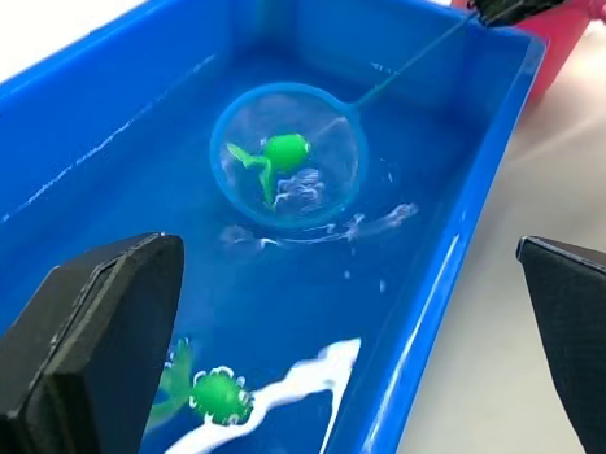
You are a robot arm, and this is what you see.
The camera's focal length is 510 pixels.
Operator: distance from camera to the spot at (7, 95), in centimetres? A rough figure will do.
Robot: 20 centimetres.
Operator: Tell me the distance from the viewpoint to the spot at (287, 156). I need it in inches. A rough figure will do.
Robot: 9 inches.
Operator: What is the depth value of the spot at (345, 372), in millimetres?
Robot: 194 millimetres.
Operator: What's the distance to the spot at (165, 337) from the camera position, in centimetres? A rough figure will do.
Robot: 9 centimetres.
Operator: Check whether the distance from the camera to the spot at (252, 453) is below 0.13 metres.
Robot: No.
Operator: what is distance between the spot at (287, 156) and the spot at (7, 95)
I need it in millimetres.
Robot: 111 millimetres.
